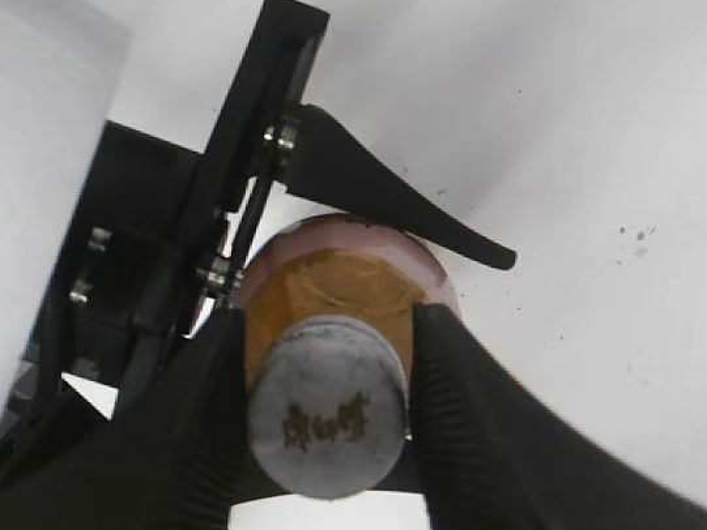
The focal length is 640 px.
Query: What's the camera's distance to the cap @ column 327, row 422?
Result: 112mm
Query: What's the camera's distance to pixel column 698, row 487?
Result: 342mm
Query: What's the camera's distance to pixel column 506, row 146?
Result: 316mm
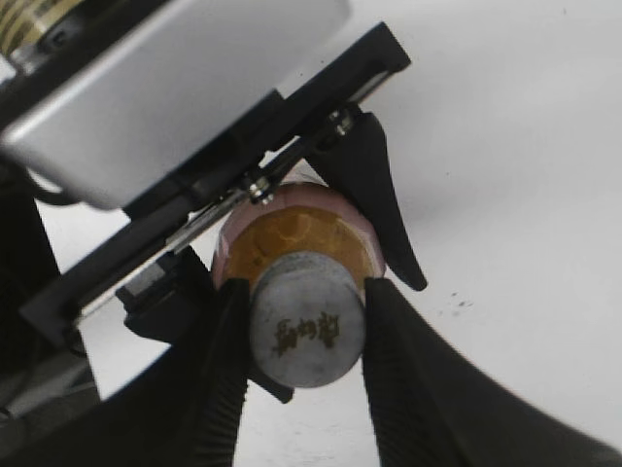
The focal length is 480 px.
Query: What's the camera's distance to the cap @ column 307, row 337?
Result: 112mm
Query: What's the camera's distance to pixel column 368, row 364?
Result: 109mm
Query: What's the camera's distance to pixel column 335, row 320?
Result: 112mm
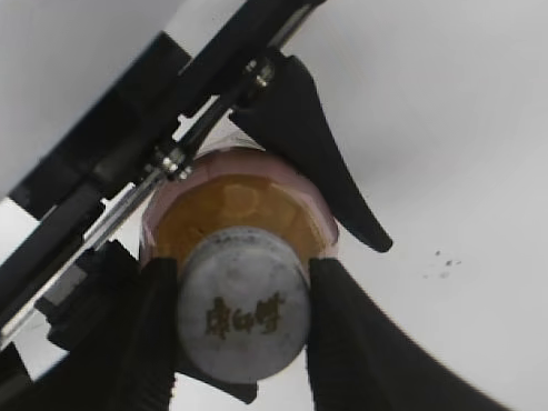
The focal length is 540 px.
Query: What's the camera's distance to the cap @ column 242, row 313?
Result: 110mm
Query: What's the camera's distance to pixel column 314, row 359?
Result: 111mm
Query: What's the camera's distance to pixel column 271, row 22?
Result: 161mm
